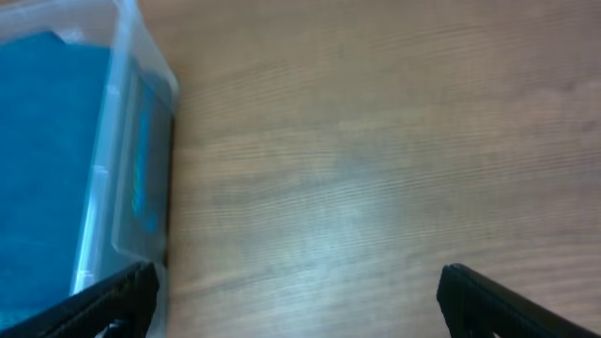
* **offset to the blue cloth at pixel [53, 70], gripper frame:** left: 252 mm, up: 33 mm, forward: 248 mm
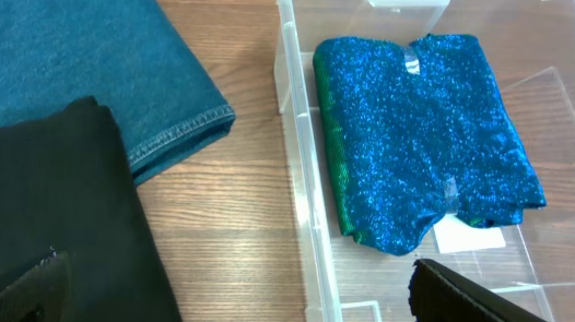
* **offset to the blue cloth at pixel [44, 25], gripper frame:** left: 198 mm, up: 25 mm, forward: 304 mm
